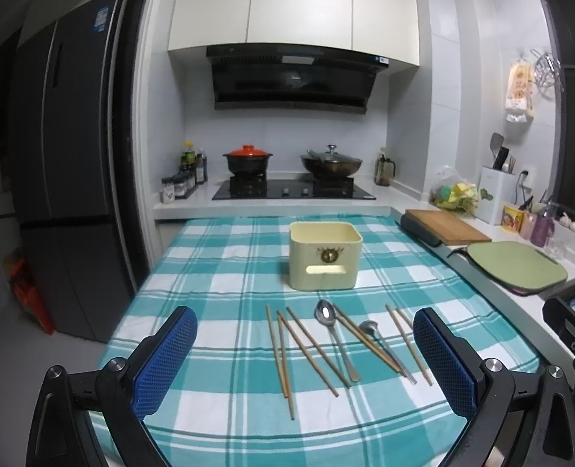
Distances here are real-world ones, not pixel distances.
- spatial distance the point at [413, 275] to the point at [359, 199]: 56.7 cm
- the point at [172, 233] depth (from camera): 103.3 cm
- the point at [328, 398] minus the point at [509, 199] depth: -51.1 cm
